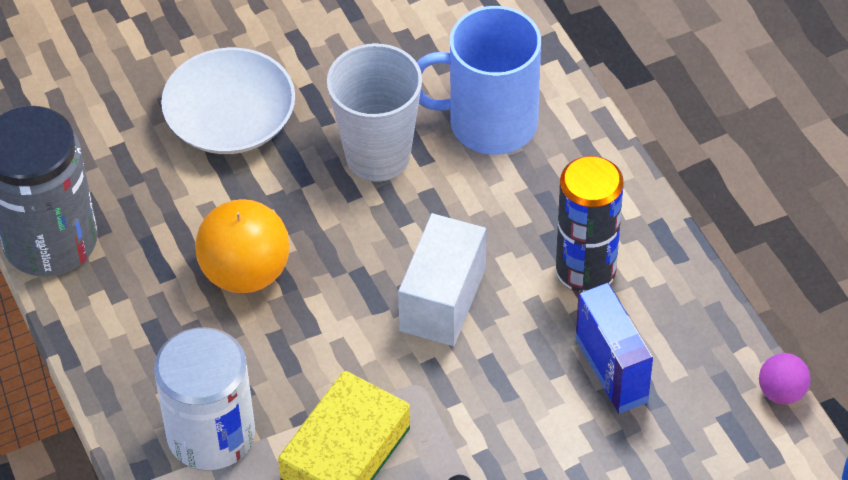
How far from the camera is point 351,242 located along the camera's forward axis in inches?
85.88

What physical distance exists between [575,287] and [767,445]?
0.219m

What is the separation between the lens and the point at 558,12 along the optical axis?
355.4cm

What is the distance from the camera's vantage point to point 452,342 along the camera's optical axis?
2.110m

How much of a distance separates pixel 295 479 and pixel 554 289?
298 millimetres

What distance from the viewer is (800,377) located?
80.58 inches

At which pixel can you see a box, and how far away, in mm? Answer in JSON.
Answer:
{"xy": [442, 279], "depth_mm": 2081}

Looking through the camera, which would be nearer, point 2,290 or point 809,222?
point 2,290

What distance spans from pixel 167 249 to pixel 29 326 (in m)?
0.139

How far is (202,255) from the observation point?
2.111 m

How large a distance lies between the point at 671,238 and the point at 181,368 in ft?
1.552

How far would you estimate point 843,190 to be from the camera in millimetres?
3358

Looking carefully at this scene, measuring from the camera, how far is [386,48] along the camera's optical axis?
2.173m

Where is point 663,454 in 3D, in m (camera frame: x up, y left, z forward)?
(-0.178, -0.199, 2.049)

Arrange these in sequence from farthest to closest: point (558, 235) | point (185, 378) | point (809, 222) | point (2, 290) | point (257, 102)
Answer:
point (809, 222)
point (2, 290)
point (257, 102)
point (558, 235)
point (185, 378)

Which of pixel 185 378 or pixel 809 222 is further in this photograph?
pixel 809 222

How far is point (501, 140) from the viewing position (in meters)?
2.221

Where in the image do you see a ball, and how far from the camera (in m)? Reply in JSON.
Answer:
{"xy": [784, 378], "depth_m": 2.044}

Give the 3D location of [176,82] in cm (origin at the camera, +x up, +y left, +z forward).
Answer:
(14.4, 22.7, 226.0)
